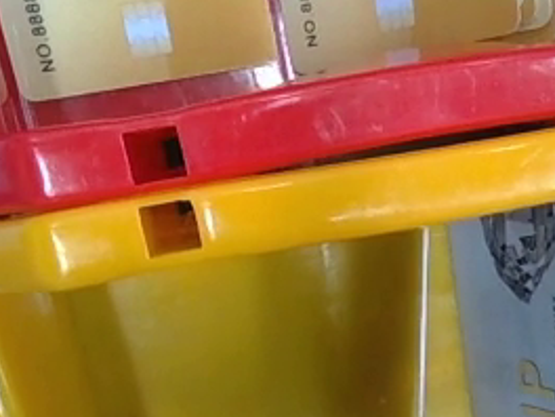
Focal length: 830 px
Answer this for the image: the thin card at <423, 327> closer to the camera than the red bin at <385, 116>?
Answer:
no
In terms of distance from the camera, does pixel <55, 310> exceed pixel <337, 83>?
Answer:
yes
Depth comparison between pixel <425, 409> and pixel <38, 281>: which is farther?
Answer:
Pixel <425, 409> is the farther one.
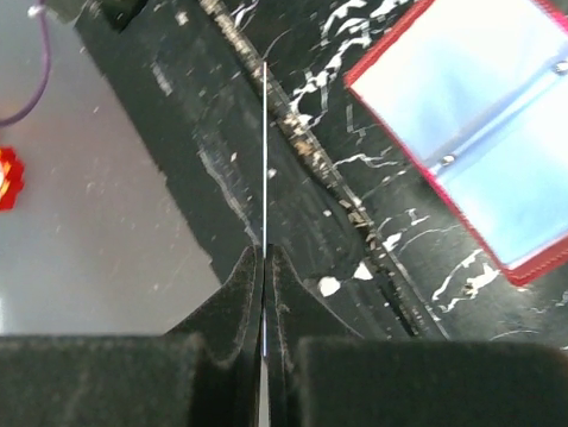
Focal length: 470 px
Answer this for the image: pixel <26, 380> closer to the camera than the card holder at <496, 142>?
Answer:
yes
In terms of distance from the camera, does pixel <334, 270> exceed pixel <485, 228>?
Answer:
yes
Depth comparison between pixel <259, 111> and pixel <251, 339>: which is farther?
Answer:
Pixel <259, 111> is the farther one.
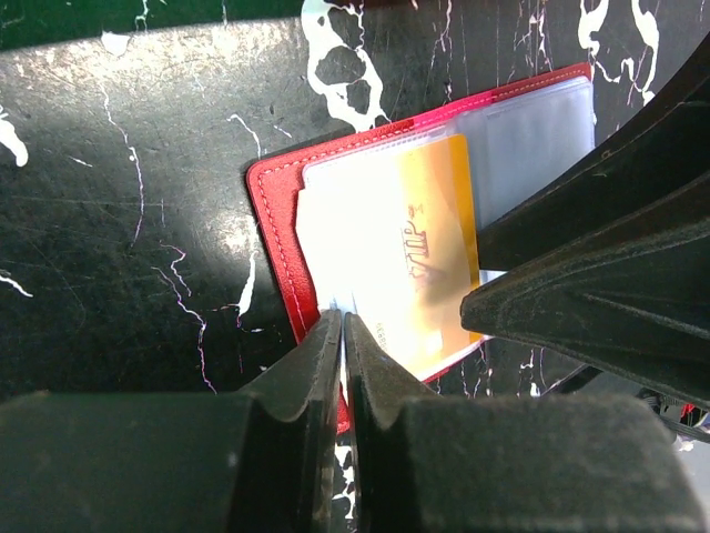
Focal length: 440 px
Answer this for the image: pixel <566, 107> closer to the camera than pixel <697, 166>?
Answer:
no
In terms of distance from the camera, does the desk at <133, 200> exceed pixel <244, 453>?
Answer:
yes
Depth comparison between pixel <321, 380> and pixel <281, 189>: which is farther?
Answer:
Pixel <281, 189> is the farther one.
